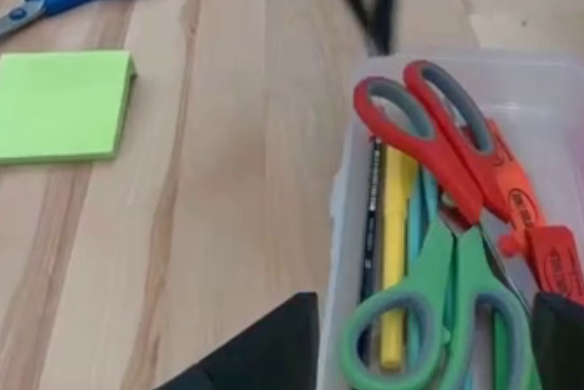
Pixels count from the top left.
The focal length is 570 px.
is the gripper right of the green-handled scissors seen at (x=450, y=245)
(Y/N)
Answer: N
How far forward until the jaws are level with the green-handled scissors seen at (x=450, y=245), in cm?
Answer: 14.0 cm in the pointing direction.
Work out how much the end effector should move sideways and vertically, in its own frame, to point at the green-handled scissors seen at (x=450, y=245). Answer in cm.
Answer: It's 2.6 cm right and 4.8 cm down in the gripper's frame.
